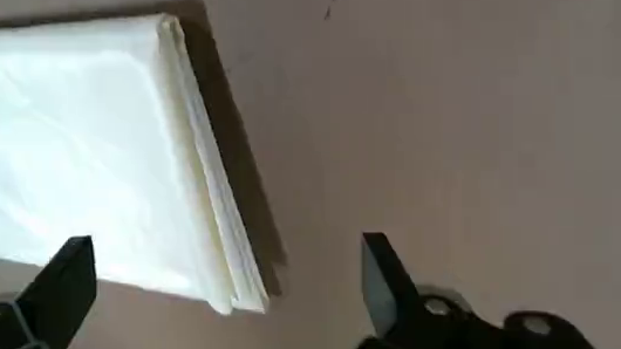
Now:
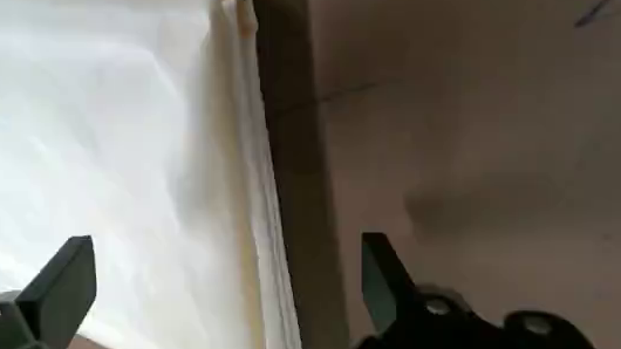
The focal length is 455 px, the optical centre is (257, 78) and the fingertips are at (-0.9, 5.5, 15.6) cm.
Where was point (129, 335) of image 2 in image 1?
[140, 267]
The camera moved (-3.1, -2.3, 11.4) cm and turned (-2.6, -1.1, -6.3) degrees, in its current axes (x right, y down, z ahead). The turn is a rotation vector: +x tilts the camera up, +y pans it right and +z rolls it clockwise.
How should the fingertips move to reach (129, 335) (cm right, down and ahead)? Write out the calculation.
Same point in image 1: (140, 267)
Lens distortion: small
With the camera's turn undone = (140, 267) rotated by (2.6, 1.1, 6.3) degrees = (133, 229)
Disparity in y = 229 - 335 = -106 px
Pixels from centre = 229 - 78 = 151 px
Depth = (focal length · move down - pixels from centre · move ahead) / disparity = (455 · (-2.3) - 151 · 11.4) / (-106) = (-1046.5 - 1721.4) / (-106) = -2767.9 / (-106) = 26.1 cm
Right of the camera ≈ -7.4 cm
Down from the camera ≈ 14.9 cm
From the fingertips = (right, down, depth) - fingertips = (-7.4, 14.9, 26.1) - (-0.9, 5.5, 15.6) = (-6.5, 9.4, 10.5) cm
Between the fingers? no
